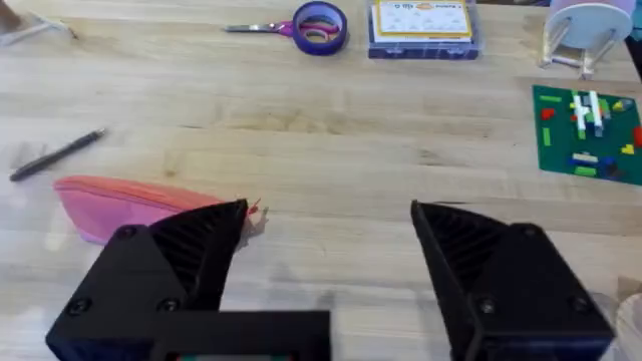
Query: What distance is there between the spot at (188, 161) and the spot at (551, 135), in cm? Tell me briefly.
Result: Estimated: 55.4 cm.
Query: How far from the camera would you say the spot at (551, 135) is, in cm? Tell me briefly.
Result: Depth: 56.5 cm.
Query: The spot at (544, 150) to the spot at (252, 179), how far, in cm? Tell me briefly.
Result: 44.0 cm or so.
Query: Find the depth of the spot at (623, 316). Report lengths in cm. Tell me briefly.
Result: About 44.5 cm from the camera.
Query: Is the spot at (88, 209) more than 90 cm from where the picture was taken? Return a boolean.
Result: false
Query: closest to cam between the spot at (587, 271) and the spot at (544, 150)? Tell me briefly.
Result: I'd say the spot at (587, 271).
